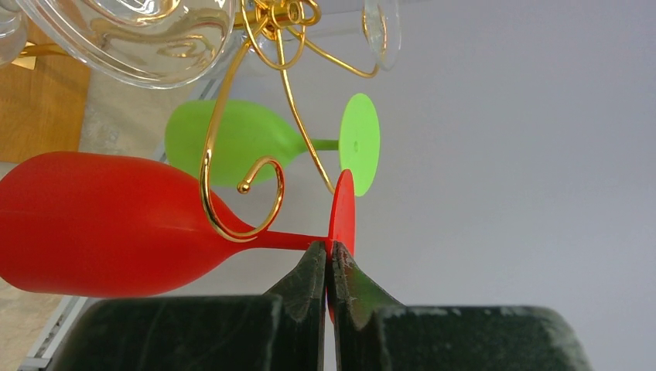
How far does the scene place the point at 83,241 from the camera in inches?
5.89

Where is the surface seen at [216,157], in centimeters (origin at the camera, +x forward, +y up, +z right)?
(27.2, 2.7, -9.5)

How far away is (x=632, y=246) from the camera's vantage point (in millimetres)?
290

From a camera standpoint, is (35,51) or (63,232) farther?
(35,51)

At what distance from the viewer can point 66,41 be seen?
3.07 inches

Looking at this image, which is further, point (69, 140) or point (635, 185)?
point (69, 140)

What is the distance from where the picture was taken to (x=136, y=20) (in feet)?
0.306

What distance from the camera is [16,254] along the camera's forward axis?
0.151 m

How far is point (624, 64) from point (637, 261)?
0.748 feet

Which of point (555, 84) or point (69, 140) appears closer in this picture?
point (69, 140)

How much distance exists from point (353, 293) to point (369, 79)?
0.453 metres

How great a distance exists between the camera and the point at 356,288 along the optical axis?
0.088 meters

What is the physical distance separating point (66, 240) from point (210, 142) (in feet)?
0.284

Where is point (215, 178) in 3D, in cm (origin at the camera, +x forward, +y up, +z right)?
(28.9, 1.0, -10.2)

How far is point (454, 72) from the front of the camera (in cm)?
44.4

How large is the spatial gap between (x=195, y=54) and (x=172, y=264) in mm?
95

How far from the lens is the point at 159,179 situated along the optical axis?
0.163 metres
